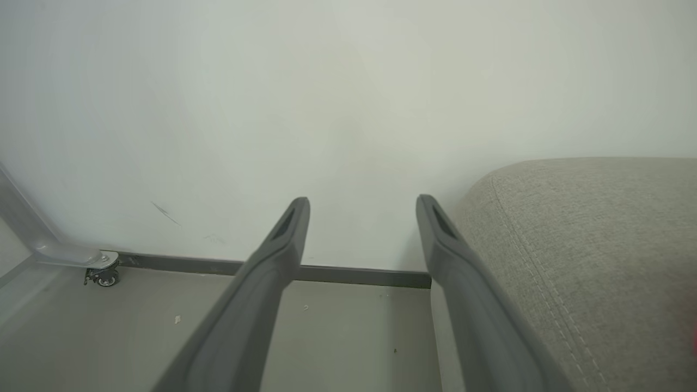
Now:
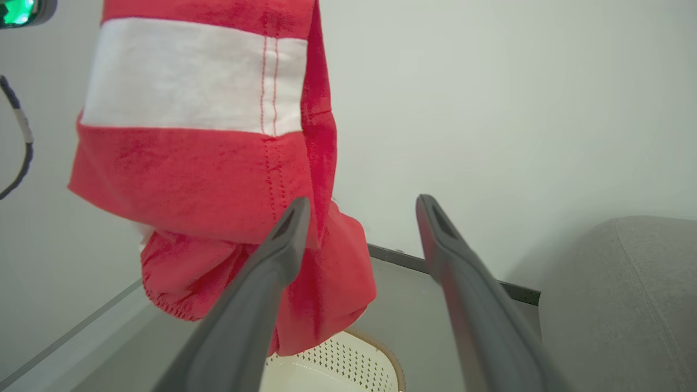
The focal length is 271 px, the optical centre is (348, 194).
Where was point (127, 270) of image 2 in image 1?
out of view
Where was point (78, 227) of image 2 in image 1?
out of view
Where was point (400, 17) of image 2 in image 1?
out of view
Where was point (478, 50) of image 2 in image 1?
out of view
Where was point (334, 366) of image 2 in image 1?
out of view
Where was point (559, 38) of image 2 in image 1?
out of view
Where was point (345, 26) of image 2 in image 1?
out of view
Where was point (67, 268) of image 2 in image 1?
out of view
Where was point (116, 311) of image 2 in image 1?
out of view
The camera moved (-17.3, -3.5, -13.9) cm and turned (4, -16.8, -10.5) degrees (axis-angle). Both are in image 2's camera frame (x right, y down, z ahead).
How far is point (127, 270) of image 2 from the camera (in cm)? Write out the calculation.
Same point in image 1: out of view, so can't triangulate
Estimated depth ≈ 60.3 cm
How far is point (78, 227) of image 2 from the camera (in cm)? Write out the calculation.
Same point in image 1: out of view, so can't triangulate
Estimated depth ≈ 50.7 cm
